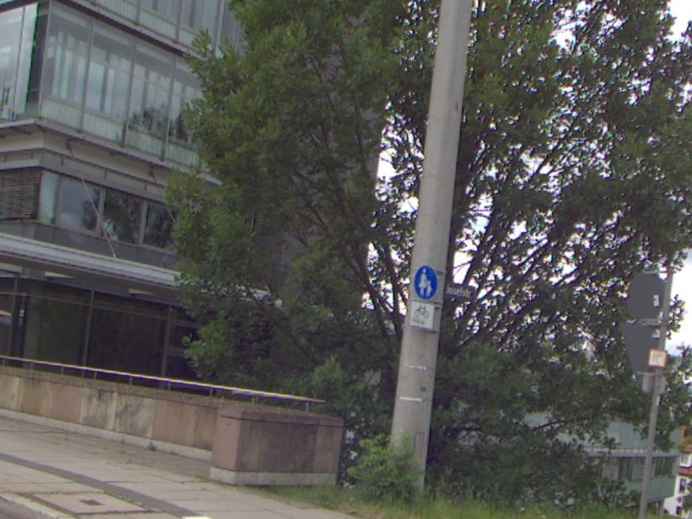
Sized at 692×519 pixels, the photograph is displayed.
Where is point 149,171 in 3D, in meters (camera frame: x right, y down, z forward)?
(-5.62, -2.34, 27.84)

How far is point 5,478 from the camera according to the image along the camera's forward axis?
31.6 feet

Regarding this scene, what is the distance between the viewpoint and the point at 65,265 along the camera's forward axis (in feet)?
71.1

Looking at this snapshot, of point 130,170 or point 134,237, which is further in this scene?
point 134,237

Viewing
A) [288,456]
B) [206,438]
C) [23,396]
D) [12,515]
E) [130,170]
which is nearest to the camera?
[12,515]

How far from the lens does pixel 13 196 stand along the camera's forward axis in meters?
26.0

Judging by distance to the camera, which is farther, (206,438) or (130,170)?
(130,170)

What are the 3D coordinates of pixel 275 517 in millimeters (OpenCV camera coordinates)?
(-746, 2591, 9559)

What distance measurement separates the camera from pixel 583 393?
18684mm

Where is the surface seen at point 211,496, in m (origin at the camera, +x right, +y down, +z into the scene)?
(-1.48, 2.51, 10.16)

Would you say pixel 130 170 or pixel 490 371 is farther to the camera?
pixel 130 170

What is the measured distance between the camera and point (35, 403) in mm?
16752

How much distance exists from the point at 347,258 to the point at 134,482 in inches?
307

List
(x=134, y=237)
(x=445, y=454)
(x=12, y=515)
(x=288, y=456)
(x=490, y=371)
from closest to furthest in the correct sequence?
(x=12, y=515) < (x=288, y=456) < (x=490, y=371) < (x=445, y=454) < (x=134, y=237)

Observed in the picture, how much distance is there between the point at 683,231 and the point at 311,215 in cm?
645

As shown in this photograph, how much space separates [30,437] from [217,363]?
10.7ft

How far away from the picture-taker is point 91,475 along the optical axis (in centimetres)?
1057

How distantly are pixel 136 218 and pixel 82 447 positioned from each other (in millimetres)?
19243

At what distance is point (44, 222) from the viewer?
2588 cm

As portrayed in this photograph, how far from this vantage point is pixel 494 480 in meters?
13.6

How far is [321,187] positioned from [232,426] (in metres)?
4.64

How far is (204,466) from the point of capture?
1296 centimetres

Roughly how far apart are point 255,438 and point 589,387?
29.9ft
